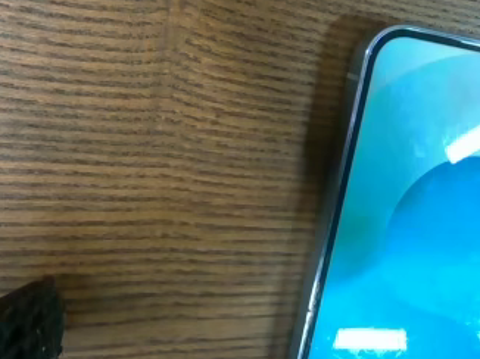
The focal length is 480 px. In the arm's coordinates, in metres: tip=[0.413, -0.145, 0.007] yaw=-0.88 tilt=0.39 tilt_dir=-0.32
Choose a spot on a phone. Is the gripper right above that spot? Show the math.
Phone: pixel (473, 116)
Going straight down, the gripper lands at: (262, 266)
Offset right in the picture ≈ 0.049 m
Offset up in the picture ≈ 0.035 m
Picture right, in the arm's axes = (cos(yaw), sin(yaw)) = (cos(-0.88), sin(-0.88)) = (0.637, -0.771)
Picture up, in the arm's axes = (-sin(yaw), cos(yaw)) = (0.771, 0.637)
Move = offset right · picture right + offset up · picture up = 0.049 · (0.637, -0.771) + 0.035 · (0.771, 0.637) = (0.058, -0.015) m
New position = tip + move = (0.413, -0.145) + (0.058, -0.015) = (0.471, -0.160) m
Distance to move = √(0.058² + (-0.015)²) = 0.060 m
Lined up (within 0.02 m)? 0.060 ≥ 0.02, so no
